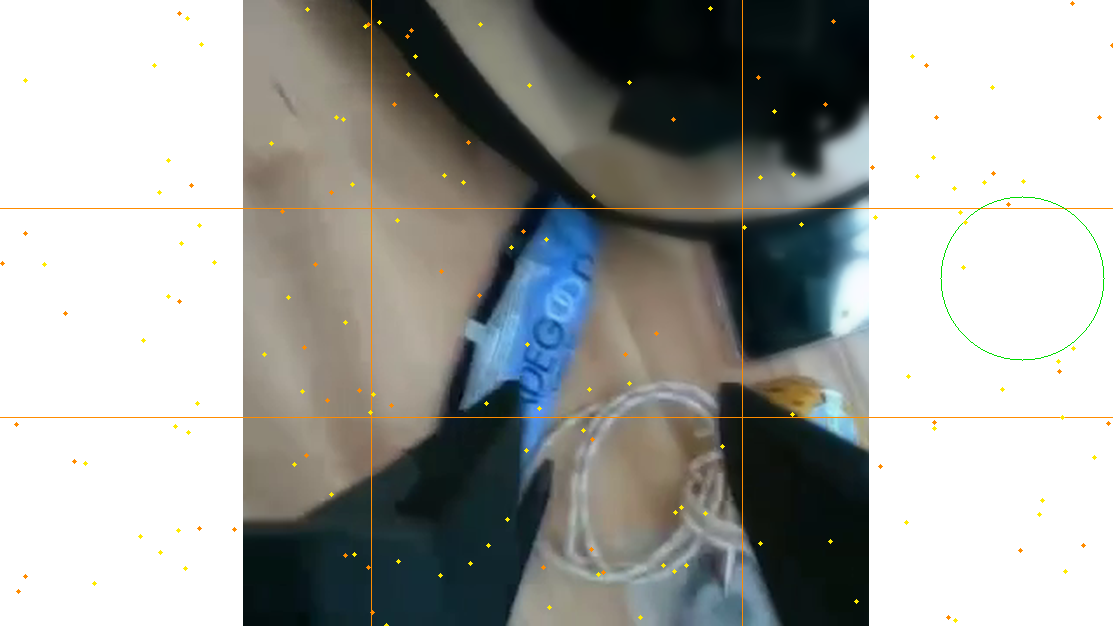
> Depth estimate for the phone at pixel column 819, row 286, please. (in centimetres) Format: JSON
{"answer_cm": 31.2}
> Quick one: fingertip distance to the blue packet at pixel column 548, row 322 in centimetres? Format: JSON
{"answer_cm": 13.2}
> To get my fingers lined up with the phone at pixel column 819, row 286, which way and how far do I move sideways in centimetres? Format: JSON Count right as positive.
{"right_cm": 12.5}
